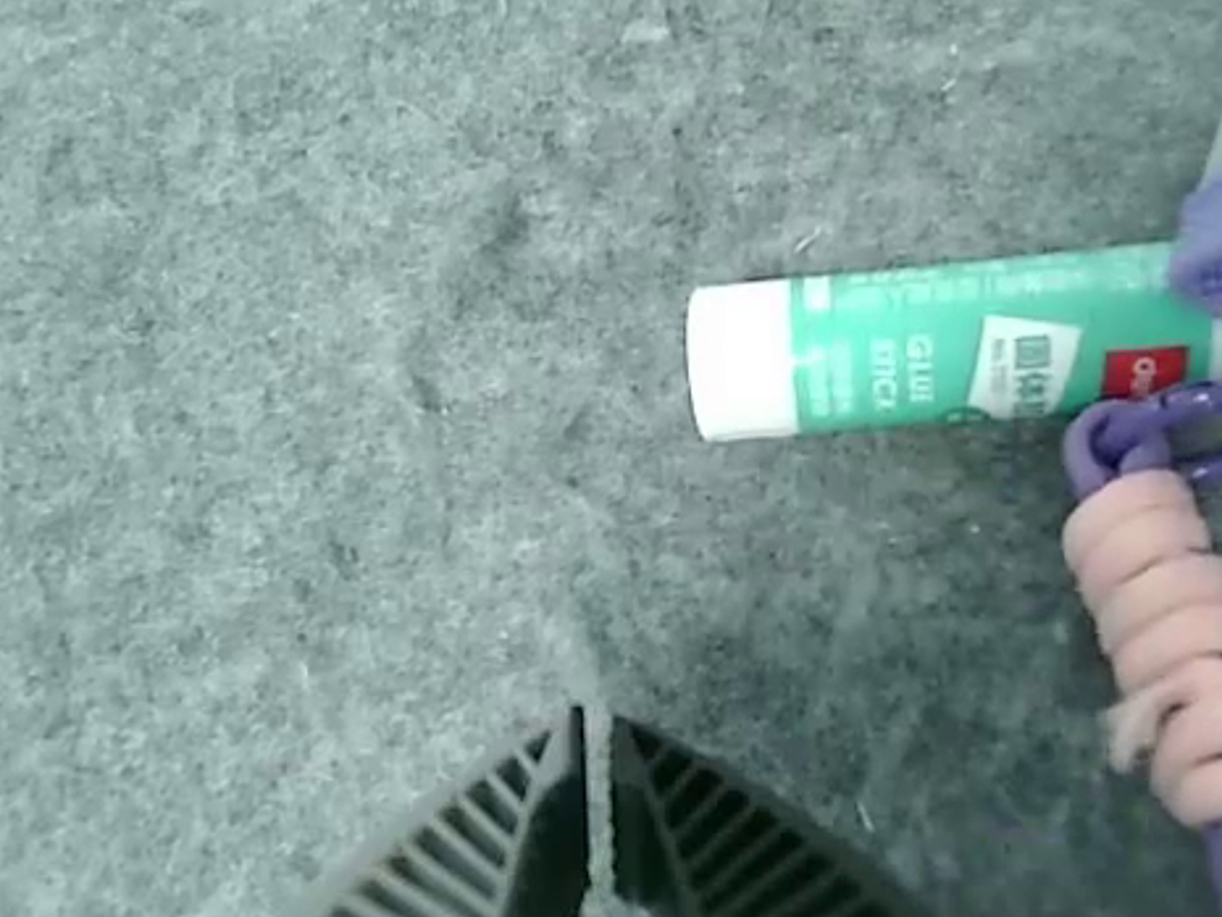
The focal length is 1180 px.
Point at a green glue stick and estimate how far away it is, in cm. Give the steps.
Position in the image: (950, 358)
Edges: (691, 368), (1211, 319)
Apparent size = sqrt((1211 - 691)^2 + (368 - 319)^2) = 522 px
Real size ≈ 5.9 cm
Depth = focal length * real size / apparent size = 1180 * 5.9 / 522 = 13.3 cm
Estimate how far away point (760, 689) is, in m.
0.152
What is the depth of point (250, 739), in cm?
16.6
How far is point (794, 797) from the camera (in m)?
0.148
